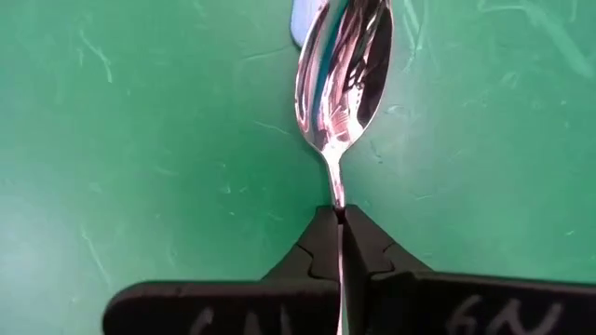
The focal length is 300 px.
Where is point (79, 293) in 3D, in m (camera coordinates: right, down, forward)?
(-0.085, 0.047, 0.114)

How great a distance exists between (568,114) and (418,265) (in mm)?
88

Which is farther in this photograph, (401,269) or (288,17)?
(288,17)

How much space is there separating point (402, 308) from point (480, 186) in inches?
3.01

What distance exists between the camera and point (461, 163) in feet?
0.35

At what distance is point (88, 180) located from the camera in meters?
0.11

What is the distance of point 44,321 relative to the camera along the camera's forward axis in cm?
11.5

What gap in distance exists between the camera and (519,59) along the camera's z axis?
0.10 m

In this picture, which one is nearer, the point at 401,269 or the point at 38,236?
the point at 401,269

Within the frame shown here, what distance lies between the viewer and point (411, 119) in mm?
105

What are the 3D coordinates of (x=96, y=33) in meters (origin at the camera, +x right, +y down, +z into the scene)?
(-0.071, -0.048, 0.104)

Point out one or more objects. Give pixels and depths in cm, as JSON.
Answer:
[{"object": "spoon", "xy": [342, 69], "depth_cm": 9.3}]

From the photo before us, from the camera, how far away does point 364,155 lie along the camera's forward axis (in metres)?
0.11

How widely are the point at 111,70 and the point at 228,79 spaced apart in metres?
0.04

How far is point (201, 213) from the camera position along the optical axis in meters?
0.11

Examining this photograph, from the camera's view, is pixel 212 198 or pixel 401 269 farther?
pixel 212 198

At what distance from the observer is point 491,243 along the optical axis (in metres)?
0.11
